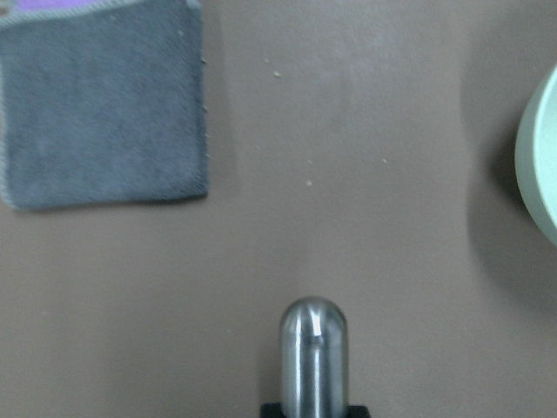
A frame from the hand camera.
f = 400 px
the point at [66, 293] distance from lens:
25 centimeters
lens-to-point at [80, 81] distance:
24 centimeters
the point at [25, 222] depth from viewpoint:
25 centimeters
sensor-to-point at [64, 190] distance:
24 centimeters
